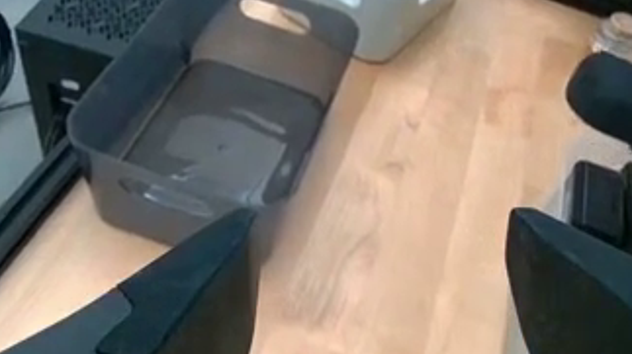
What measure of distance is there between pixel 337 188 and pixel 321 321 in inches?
4.19

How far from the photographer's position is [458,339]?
1.344ft

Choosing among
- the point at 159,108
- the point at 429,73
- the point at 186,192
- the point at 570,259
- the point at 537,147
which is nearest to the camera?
the point at 570,259

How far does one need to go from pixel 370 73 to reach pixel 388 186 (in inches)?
4.98

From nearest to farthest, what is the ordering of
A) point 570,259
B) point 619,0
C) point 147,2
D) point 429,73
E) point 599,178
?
1. point 570,259
2. point 599,178
3. point 429,73
4. point 619,0
5. point 147,2

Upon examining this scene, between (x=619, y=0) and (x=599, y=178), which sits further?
(x=619, y=0)

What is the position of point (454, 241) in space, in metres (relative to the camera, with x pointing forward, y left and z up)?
(0.457, -0.100, -0.046)

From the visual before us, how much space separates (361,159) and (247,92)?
0.11 meters

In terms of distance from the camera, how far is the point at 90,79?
0.95 metres

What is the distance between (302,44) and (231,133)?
0.296 feet

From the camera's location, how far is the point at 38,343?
63 mm

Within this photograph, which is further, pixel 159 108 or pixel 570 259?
pixel 159 108

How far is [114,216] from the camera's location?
15.84 inches

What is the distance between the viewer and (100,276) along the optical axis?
393mm

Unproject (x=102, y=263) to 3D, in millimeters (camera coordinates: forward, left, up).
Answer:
(399, 132, -53)

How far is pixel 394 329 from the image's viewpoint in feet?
1.33

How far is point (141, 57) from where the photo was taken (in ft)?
1.41

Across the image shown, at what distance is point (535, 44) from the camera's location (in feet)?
2.06

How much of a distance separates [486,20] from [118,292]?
0.62 metres

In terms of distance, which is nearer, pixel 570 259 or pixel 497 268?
pixel 570 259

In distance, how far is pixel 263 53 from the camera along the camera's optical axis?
20.17 inches

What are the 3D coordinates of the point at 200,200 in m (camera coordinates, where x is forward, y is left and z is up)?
(0.355, 0.064, -0.013)

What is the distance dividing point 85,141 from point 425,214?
241 mm
